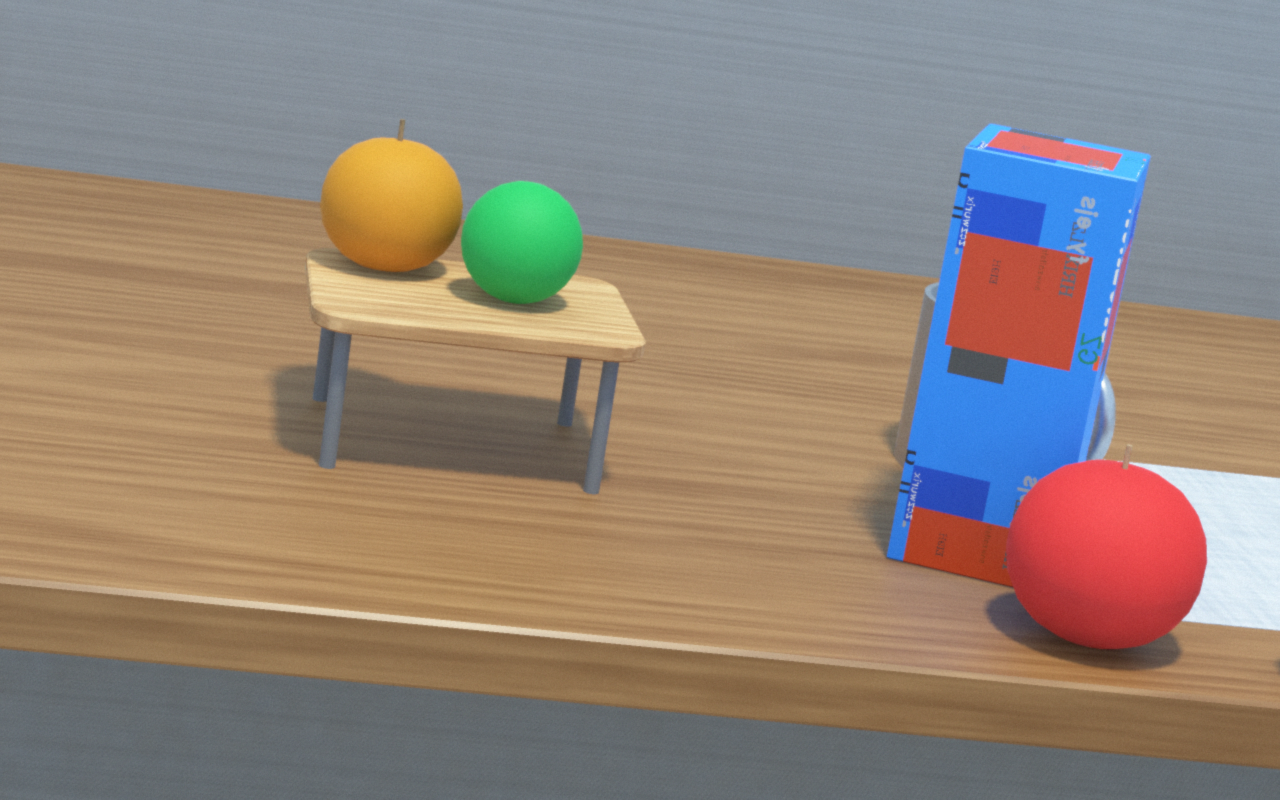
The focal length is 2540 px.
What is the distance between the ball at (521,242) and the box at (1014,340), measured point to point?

22.6 cm

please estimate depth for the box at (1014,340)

110.8 cm

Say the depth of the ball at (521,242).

115.4 cm

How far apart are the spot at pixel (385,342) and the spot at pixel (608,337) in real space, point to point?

24.1 cm

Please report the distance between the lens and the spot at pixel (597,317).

118.6 cm

